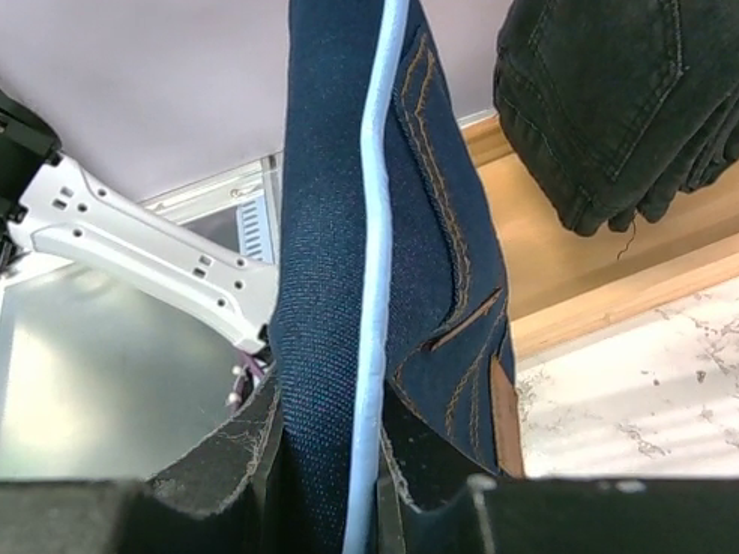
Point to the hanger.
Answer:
[376,230]

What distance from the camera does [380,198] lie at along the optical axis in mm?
121

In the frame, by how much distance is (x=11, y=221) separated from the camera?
0.378 metres

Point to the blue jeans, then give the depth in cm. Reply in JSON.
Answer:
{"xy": [329, 215], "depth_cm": 12.2}

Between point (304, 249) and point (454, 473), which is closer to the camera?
point (454, 473)

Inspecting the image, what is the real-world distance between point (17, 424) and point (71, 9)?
17.58 inches

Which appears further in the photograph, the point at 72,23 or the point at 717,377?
the point at 72,23

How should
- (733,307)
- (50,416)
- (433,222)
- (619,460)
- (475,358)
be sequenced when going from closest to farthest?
1. (433,222)
2. (475,358)
3. (619,460)
4. (733,307)
5. (50,416)

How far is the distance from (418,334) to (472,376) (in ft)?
0.158

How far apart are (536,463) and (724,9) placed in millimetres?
344

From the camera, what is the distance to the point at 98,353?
65.7cm

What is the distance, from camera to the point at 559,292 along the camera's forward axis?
550mm

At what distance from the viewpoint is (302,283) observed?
117 millimetres

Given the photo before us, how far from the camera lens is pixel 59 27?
21.72 inches

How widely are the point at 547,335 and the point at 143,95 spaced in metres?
0.487

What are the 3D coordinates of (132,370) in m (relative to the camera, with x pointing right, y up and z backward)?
(-0.263, -0.103, -0.634)

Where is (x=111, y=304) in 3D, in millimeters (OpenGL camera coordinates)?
(-311, -33, -690)

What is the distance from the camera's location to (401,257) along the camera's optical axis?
0.130 meters

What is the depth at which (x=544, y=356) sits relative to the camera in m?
0.529
